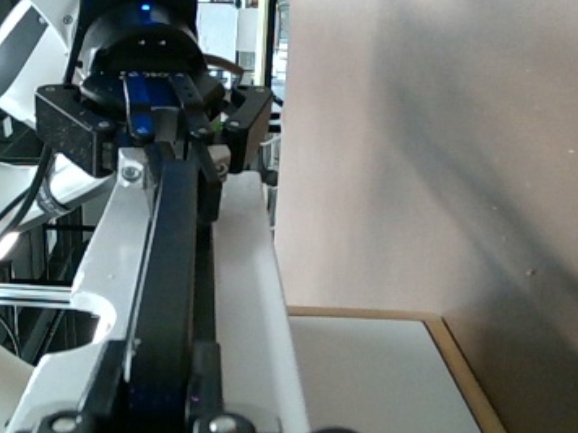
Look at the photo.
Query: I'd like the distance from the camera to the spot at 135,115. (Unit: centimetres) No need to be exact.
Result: The distance between the lens and the spot at 135,115 is 26 cm.
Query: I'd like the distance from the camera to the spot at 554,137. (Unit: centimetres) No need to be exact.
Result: The distance between the lens and the spot at 554,137 is 31 cm.
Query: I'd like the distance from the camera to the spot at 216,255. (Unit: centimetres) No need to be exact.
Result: The distance between the lens and the spot at 216,255 is 23 cm.
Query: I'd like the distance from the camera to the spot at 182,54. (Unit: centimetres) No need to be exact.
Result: The distance between the lens and the spot at 182,54 is 31 cm.
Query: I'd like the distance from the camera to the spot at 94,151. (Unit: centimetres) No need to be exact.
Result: The distance between the lens and the spot at 94,151 is 26 cm.
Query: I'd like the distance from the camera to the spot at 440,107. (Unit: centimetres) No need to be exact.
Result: The distance between the lens and the spot at 440,107 is 45 cm.
